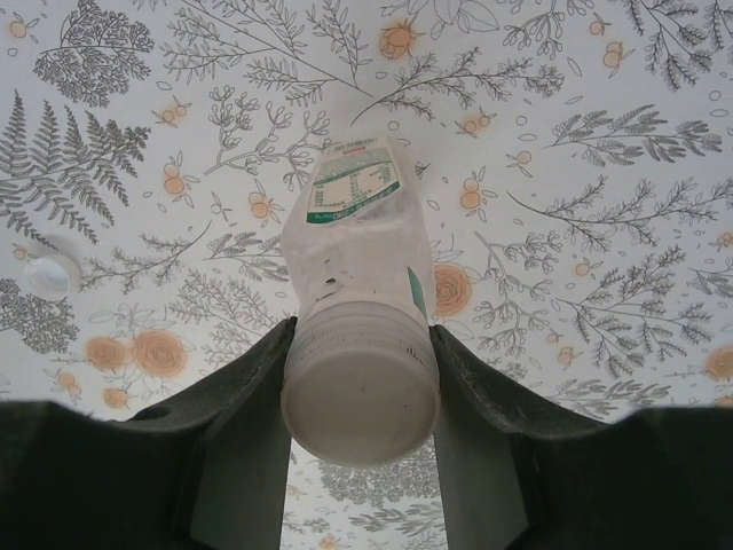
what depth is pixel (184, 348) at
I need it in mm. 336
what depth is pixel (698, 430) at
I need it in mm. 33
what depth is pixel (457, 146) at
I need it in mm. 285
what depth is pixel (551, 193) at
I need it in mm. 294
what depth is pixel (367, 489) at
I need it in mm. 378
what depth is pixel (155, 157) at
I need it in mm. 290
